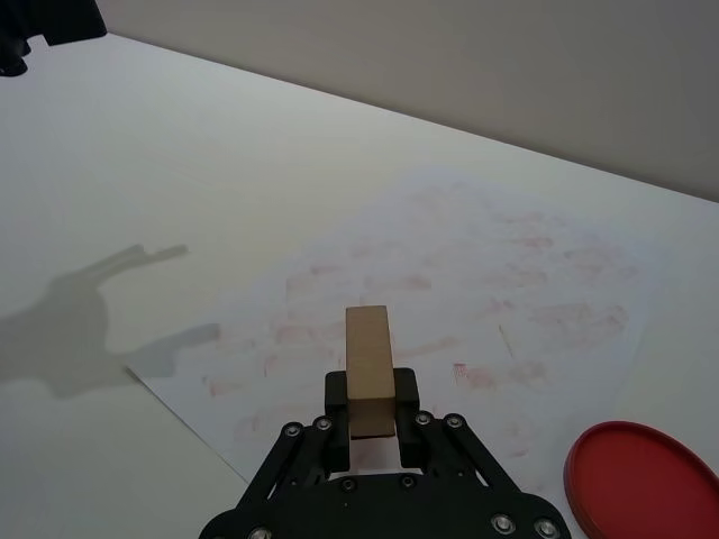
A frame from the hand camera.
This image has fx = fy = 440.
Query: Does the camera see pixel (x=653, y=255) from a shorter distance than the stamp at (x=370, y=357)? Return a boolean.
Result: False
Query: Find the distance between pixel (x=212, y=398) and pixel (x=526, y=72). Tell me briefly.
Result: Looks like 36.7 cm.
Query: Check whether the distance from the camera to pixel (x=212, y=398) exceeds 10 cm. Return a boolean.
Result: True
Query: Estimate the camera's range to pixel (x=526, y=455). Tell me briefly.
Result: Roughly 20.9 cm from the viewpoint.
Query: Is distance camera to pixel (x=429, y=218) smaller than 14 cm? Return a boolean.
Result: False
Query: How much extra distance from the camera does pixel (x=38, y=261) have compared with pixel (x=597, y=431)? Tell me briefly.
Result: Just about 9.1 cm.
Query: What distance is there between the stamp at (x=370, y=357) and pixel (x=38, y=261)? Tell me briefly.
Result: About 26.1 cm, straight-line.
